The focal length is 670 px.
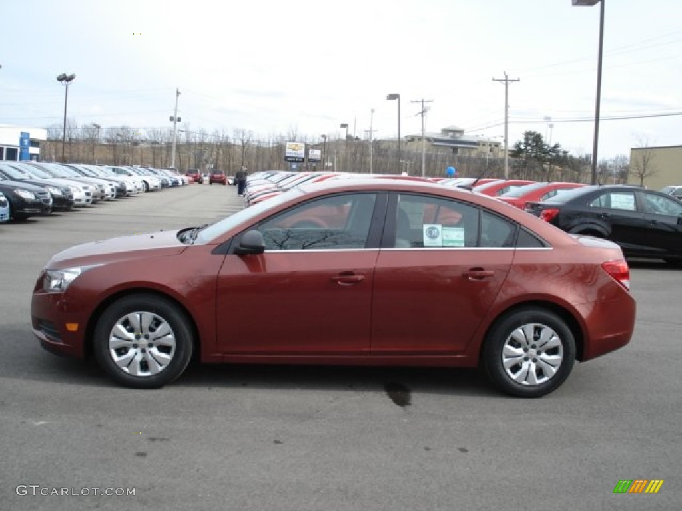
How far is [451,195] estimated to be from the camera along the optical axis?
5.31 m

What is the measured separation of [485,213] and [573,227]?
7.73 meters

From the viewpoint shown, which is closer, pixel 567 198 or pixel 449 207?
pixel 449 207

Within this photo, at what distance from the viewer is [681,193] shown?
3406 cm

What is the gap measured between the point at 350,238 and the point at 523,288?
1.36m

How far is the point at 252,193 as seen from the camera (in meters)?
19.7

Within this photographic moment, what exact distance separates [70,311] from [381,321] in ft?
7.46

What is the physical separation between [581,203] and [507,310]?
8.20m

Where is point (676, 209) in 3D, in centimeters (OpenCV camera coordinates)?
(642, -89, 1283)

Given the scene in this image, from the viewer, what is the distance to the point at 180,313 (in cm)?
493

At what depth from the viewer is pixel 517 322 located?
5.07 m

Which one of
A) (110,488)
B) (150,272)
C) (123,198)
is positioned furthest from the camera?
(123,198)

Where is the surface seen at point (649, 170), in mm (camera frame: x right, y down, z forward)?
(31609, -8695, 68625)

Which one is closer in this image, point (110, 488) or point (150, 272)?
point (110, 488)

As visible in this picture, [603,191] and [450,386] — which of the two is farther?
[603,191]

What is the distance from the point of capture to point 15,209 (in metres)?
16.7

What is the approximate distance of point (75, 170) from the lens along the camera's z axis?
32.5 metres

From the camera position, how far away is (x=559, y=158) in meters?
71.9

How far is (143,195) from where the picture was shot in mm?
38750

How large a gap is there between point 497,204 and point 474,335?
107cm

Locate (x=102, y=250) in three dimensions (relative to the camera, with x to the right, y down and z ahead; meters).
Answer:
(-1.85, -0.04, 5.21)

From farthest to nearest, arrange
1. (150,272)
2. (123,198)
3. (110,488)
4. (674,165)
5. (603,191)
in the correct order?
1. (674,165)
2. (123,198)
3. (603,191)
4. (150,272)
5. (110,488)

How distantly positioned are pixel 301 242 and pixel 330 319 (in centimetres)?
62
